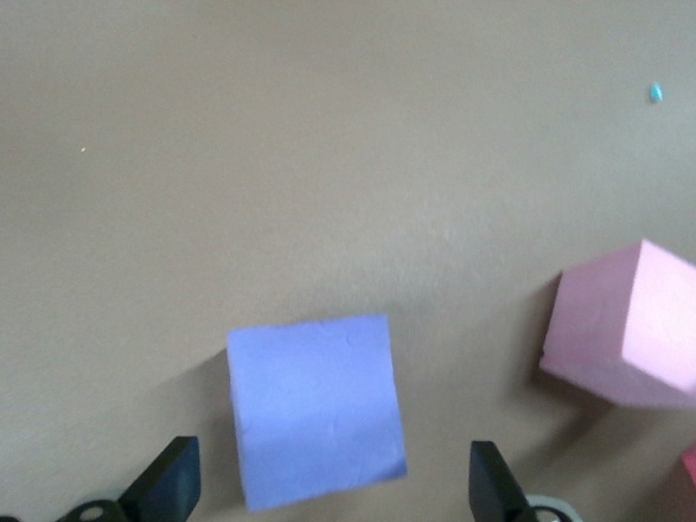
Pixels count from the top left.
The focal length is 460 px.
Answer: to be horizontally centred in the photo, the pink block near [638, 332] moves left.
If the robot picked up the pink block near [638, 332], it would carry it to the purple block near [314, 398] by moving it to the left in the frame.
